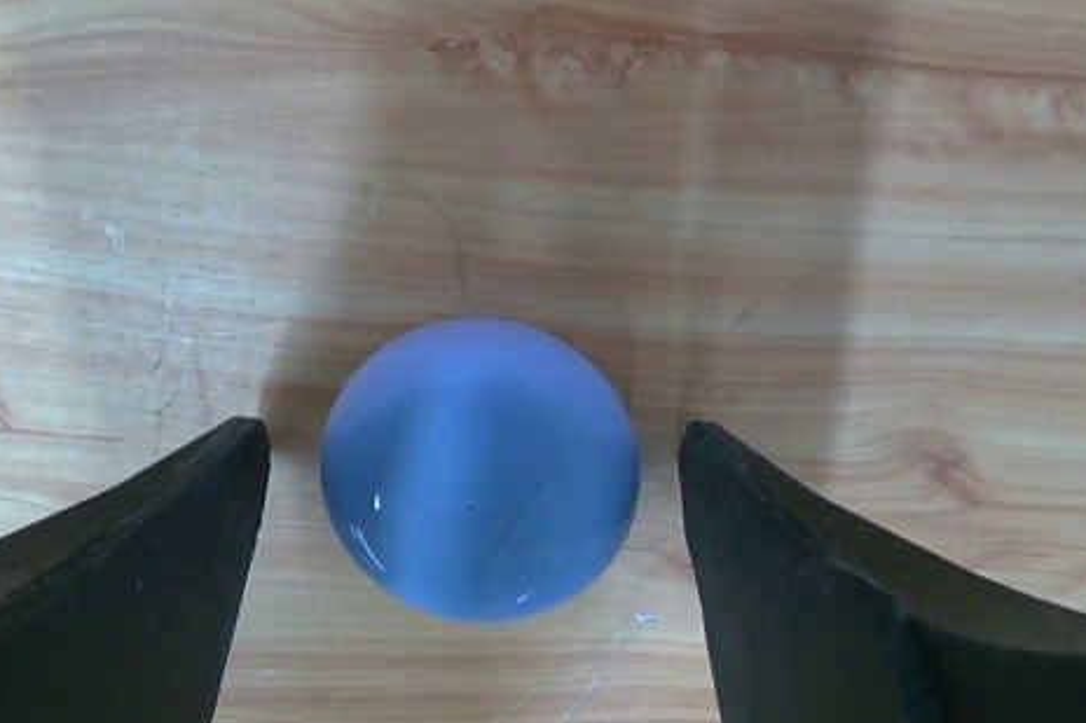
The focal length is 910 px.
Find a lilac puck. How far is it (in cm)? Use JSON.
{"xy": [478, 450], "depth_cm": 13.0}
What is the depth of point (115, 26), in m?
0.133
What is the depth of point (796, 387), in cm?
14.7
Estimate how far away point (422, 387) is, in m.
0.131
